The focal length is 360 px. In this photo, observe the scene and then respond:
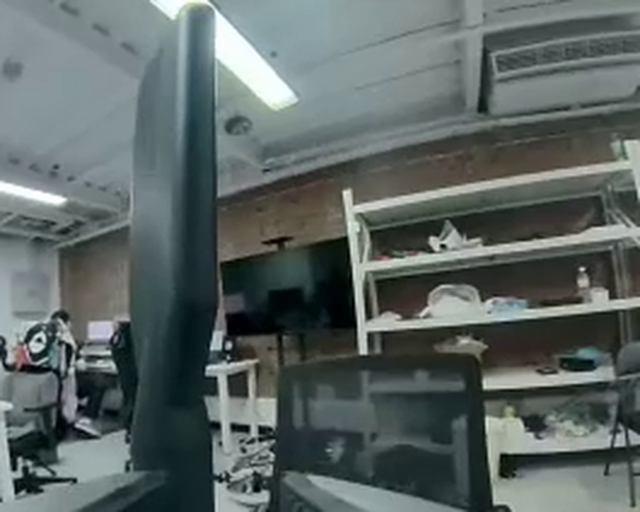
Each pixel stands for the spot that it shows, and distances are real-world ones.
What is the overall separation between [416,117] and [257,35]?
1.83 meters

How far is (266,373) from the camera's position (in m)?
3.46

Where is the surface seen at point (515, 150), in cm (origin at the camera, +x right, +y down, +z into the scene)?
(173.2, -92.7, 316.9)

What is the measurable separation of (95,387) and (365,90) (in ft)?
15.38

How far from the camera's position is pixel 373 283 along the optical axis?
3209 millimetres

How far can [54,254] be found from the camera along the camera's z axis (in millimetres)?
4991

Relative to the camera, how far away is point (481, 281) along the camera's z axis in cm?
307.1

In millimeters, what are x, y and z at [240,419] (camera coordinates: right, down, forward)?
(-765, 1662, 3436)

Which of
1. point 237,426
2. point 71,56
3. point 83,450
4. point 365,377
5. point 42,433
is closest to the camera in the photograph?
point 365,377

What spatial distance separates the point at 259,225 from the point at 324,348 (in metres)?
1.45

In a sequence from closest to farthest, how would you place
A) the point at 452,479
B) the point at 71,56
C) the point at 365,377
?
the point at 452,479
the point at 365,377
the point at 71,56

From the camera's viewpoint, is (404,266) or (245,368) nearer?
(404,266)

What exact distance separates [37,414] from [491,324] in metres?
3.38

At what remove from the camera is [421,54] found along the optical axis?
2772 mm

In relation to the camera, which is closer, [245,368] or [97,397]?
[245,368]

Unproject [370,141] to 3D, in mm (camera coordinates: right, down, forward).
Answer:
(496, -1080, 3508)

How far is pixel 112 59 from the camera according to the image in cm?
197.4

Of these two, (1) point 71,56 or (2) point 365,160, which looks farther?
(2) point 365,160

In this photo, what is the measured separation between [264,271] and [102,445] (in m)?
2.38

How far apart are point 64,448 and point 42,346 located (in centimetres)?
160.4

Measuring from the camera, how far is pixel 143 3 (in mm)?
1799

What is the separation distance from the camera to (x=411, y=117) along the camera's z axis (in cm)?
358.8

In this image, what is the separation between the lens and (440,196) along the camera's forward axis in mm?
2676
